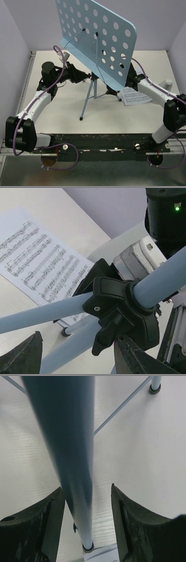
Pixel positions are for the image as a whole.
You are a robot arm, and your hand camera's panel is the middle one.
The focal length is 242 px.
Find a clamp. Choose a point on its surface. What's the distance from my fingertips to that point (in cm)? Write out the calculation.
Where the fingertips would meet: pixel (79, 340), depth ≈ 14.9 cm
Clamp: pixel (120, 310), depth ≈ 16.5 cm
Ahead = object depth - fingertip depth = 16.5 - 14.9 = 1.6 cm
Right of the fingertips ≈ 2.7 cm
Down from the fingertips ≈ -1.8 cm
Straight-line distance = sqrt(ahead^2 + right^2 + down^2) = sqrt(1.6^2 + 2.7^2 + (-1.8)^2) = 3.6 cm
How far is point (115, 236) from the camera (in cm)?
81.6
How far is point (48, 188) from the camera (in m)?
0.724
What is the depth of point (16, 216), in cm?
58.0
